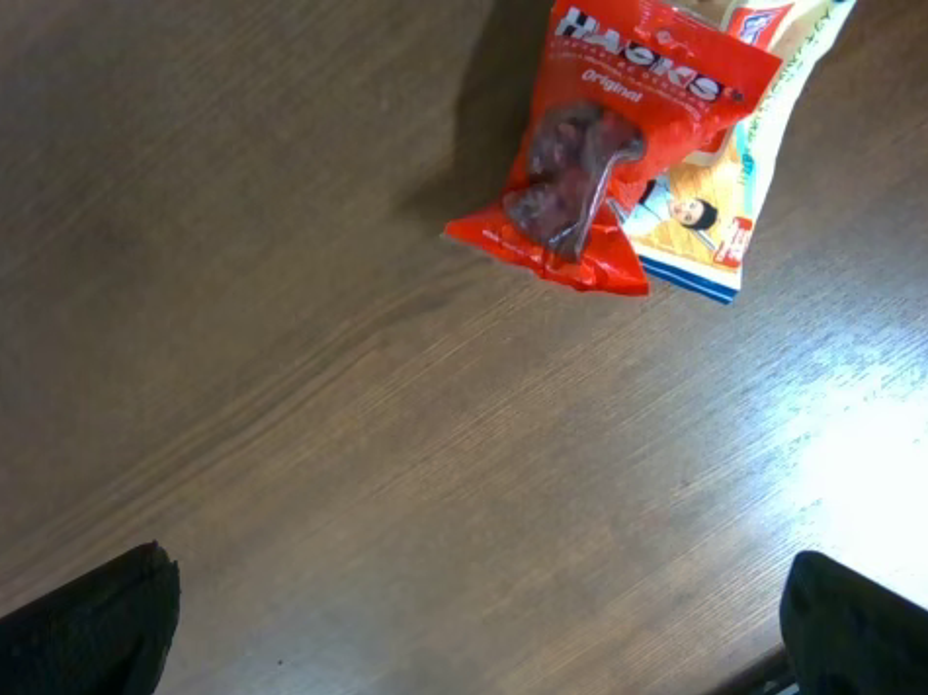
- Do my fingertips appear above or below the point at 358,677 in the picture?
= above
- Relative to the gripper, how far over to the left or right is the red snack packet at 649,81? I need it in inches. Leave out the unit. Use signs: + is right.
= +3.2
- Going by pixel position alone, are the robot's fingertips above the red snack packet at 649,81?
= no
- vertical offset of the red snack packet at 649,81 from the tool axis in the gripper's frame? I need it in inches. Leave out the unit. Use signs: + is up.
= +2.5
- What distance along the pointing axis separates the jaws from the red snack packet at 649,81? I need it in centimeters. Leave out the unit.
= 25.7
